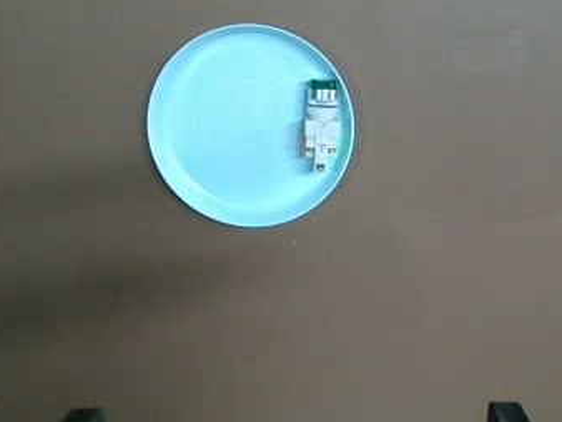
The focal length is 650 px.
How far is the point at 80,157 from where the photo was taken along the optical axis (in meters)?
0.611

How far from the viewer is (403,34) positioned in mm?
562

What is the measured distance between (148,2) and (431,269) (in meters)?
0.362

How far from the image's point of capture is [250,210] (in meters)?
0.612

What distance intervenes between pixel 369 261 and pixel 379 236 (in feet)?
0.090

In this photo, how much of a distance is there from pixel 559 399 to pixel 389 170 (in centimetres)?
31.4

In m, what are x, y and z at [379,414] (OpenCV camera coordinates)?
(0.105, 0.213, 0.681)

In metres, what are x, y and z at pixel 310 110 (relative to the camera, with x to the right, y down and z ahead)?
(0.026, -0.088, 0.560)

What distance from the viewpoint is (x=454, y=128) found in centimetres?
58.6

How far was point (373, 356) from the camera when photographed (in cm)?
66.1

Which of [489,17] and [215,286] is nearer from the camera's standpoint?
[489,17]

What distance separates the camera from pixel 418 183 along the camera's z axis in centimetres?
60.3

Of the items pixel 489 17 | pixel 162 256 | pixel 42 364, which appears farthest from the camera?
pixel 42 364

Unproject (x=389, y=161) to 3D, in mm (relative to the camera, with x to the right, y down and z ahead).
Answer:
(103, -46, 598)

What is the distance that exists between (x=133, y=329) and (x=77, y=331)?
5.6 centimetres

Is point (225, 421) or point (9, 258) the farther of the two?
point (225, 421)

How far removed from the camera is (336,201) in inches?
24.13

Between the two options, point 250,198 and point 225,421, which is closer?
point 250,198

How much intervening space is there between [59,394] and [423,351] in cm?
37.4

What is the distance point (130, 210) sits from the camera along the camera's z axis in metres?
0.625

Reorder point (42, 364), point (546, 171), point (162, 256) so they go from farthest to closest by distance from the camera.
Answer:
point (42, 364), point (162, 256), point (546, 171)

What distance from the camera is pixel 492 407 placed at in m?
0.146

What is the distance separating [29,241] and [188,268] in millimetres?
152
